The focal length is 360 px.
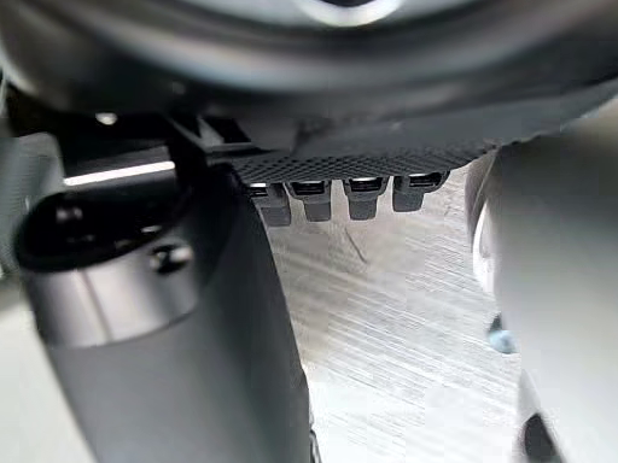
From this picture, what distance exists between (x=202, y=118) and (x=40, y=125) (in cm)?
2.3

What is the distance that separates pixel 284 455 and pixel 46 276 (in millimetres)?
51

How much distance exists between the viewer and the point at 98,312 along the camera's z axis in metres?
0.047

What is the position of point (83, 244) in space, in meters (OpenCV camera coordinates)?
(-0.032, 0.002, 0.055)

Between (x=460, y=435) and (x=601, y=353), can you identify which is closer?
(x=601, y=353)

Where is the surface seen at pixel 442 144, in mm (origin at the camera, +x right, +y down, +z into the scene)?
(23, -15, 64)

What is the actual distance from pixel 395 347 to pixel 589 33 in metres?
0.691

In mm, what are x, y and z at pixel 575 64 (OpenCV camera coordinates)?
(35, -22, 48)

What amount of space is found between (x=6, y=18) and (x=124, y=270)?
0.033m

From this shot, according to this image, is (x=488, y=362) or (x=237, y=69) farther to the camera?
(x=488, y=362)

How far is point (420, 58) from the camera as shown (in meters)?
0.045

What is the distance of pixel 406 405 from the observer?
684 mm

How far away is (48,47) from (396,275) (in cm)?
65.2

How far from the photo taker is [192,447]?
0.056 m

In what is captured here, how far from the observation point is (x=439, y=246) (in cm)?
64.8

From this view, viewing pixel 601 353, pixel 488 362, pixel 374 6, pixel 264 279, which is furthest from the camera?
pixel 488 362

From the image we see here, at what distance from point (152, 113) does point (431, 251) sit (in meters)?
0.644

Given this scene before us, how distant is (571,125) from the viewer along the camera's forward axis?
12.6 cm

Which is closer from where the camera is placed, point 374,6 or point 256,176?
point 374,6

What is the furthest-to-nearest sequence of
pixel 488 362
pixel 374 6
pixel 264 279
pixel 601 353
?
pixel 488 362 → pixel 601 353 → pixel 264 279 → pixel 374 6

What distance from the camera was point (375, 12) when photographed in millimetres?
42

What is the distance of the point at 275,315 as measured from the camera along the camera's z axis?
70 millimetres

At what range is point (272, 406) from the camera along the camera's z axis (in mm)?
65
